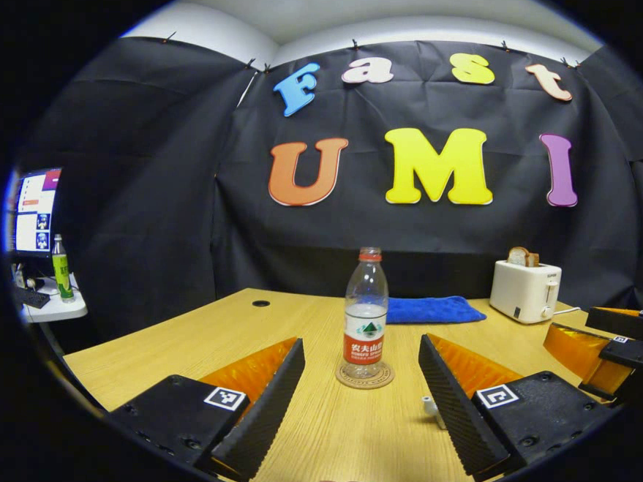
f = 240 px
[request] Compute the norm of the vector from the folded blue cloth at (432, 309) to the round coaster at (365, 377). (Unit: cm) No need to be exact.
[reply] 31cm
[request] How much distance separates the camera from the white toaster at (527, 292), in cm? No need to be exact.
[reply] 35cm
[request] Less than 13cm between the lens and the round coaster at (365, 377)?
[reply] No
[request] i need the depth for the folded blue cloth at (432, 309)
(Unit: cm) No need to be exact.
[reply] 50cm
